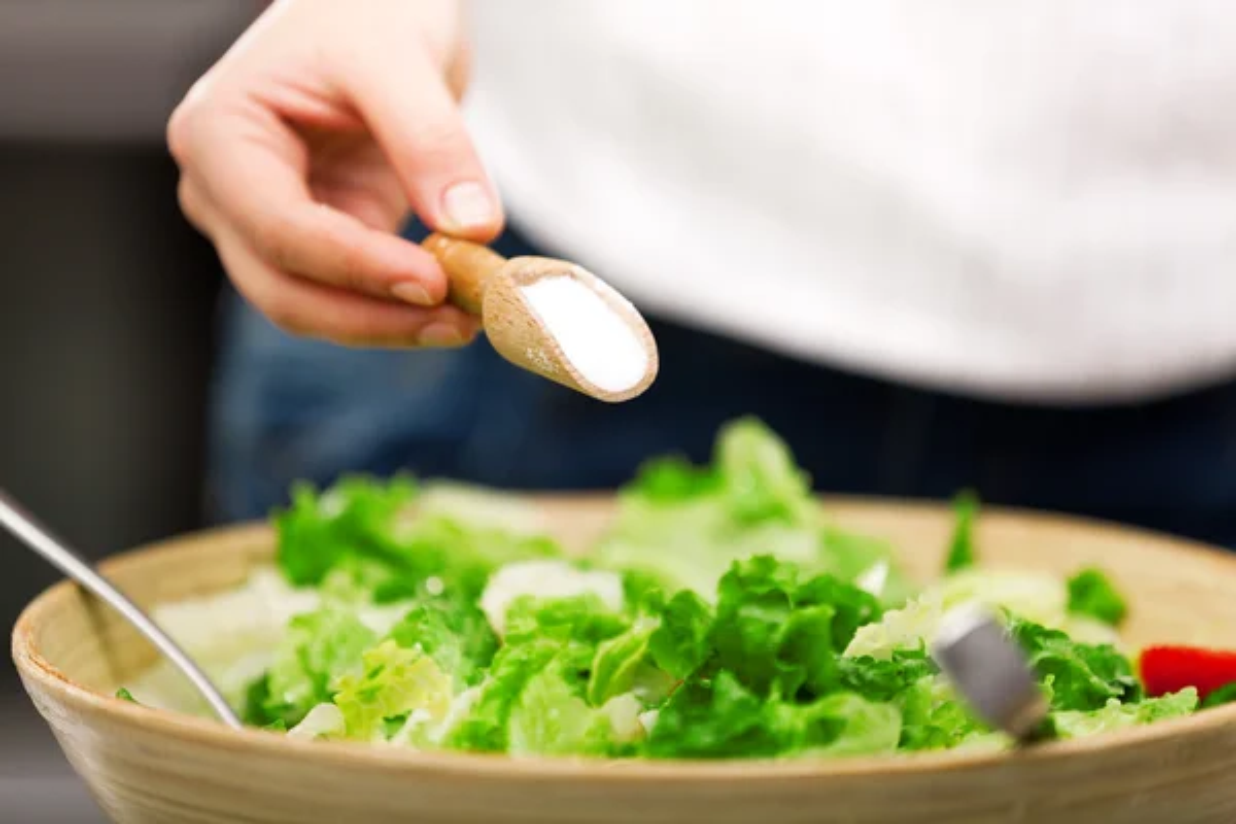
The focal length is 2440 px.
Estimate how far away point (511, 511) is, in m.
0.84
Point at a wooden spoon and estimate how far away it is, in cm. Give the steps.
Pixel: (542, 332)
Edge pixels: (423, 244), (651, 382)
Apparent span = sqrt((651 - 423)**2 + (382 - 244)**2) = 267 px
True span ~ 6.5 cm
Distance = focal length * true span / apparent span = 2440 * 6.5 / 267 = 59.4 cm
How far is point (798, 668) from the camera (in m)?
0.56
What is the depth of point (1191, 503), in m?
0.86
